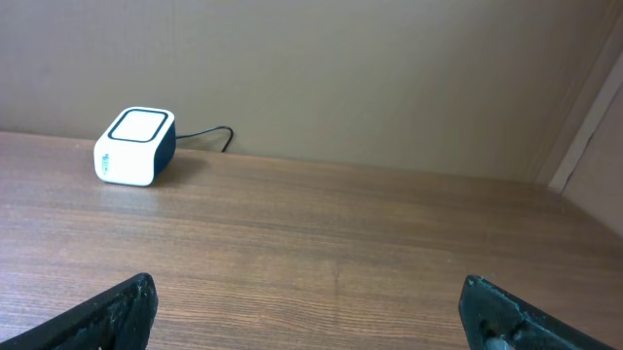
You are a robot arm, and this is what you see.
* **closer one (the spot at column 532, row 335, the spot at column 578, row 194):** the spot at column 532, row 335
* **direct distance the spot at column 95, row 193–the spot at column 31, row 259:** 14 centimeters
* **range to the spot at column 95, row 193:** 45 centimeters
* **the spot at column 601, row 259 vs the spot at column 31, row 259 closest:** the spot at column 31, row 259
* **lens-to-spot at column 510, row 277 distance:** 39 centimeters
* **depth reading for the spot at column 613, row 167:** 55 centimeters
* **the spot at column 510, row 277 ↔ the spot at column 601, row 259 distance:** 18 centimeters
